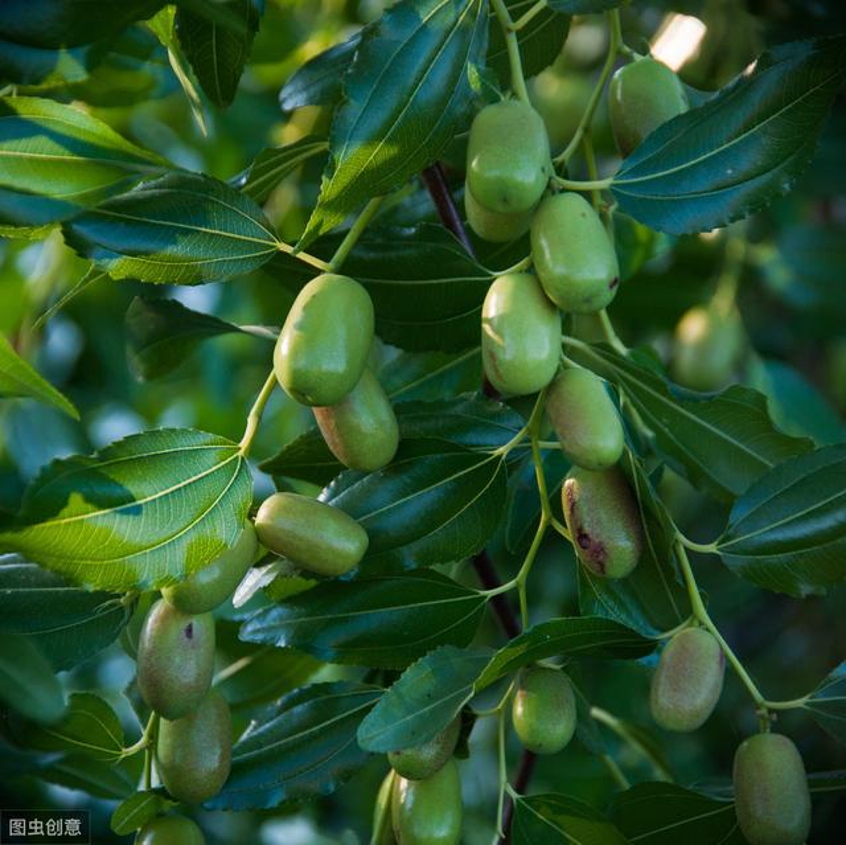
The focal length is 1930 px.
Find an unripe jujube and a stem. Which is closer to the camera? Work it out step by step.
Unripe jujube: pixel (325, 340), depth ≈ 38.7 cm
Stem: pixel (596, 89), depth ≈ 44.9 cm
Depths: 38.7 < 44.9
Answer: unripe jujube
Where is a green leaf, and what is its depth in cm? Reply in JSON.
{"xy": [413, 425], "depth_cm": 43.8}
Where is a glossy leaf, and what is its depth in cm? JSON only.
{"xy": [373, 618], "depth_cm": 42.9}
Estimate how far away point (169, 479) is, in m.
0.403
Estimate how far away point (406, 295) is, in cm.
43.7
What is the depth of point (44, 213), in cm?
39.5
